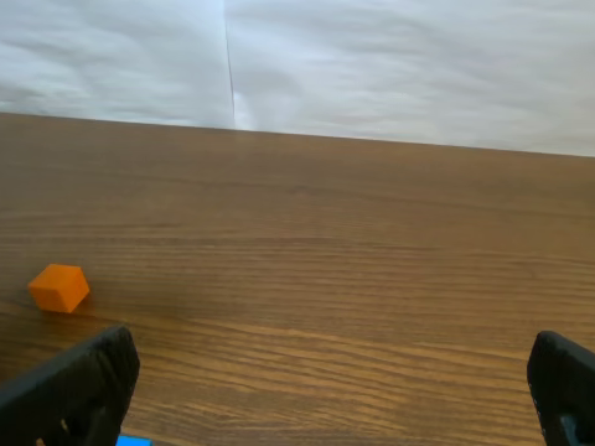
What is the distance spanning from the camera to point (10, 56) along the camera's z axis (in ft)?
2.184

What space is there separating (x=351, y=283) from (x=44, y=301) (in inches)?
9.77

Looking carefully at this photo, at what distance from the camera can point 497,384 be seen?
267mm

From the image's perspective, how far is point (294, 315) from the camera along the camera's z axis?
1.072ft

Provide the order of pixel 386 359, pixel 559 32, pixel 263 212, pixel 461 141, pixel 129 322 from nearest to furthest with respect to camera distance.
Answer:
pixel 386 359 → pixel 129 322 → pixel 263 212 → pixel 559 32 → pixel 461 141

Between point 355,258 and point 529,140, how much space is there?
38.0 centimetres

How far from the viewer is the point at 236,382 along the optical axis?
0.277m

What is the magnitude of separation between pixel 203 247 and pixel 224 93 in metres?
0.313

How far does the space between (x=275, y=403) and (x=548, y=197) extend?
409 mm

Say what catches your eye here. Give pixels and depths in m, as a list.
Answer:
- white wall [458, 62]: 0.537 m
- orange cube [58, 288]: 0.327 m

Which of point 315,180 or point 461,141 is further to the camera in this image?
point 461,141

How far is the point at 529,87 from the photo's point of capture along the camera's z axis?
535mm

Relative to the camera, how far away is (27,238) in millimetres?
424

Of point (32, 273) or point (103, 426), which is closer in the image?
point (103, 426)

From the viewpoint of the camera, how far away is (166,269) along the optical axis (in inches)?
14.92

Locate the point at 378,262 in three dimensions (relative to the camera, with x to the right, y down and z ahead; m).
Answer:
(0.077, 0.037, 0.379)

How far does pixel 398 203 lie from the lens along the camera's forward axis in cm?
46.5

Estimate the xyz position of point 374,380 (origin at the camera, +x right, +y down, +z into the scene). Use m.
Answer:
(0.053, 0.109, 0.274)
